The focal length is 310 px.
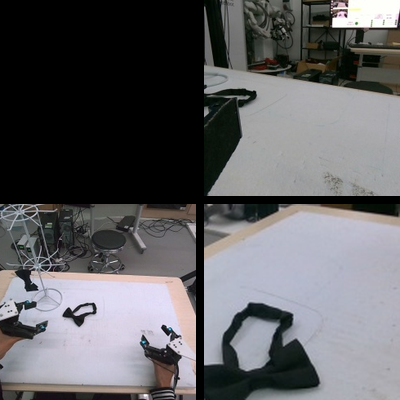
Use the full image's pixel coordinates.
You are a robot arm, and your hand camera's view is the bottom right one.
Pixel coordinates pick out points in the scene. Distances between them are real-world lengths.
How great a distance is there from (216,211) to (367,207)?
3.744 feet

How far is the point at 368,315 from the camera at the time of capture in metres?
0.37

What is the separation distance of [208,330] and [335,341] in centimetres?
13.8

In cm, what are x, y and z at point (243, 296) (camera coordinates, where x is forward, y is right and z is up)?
(39.8, -7.6, 0.6)

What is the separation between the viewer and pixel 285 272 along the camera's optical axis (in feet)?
1.49

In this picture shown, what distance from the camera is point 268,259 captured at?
1.612ft

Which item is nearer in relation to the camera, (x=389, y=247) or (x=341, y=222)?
(x=389, y=247)

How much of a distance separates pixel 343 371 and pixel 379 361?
0.04 m

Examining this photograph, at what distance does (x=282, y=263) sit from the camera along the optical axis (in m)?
0.48

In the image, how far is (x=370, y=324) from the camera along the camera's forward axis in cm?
35.5

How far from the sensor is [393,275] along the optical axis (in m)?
0.45

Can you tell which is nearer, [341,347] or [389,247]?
[341,347]

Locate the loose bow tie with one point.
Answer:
[260,373]

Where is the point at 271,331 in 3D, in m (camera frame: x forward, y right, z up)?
(0.341, -0.035, -0.032)

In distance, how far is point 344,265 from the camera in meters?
0.47

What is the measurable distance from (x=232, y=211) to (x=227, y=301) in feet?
7.16

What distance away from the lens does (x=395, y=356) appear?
314 millimetres

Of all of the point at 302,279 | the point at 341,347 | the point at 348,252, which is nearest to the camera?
the point at 341,347
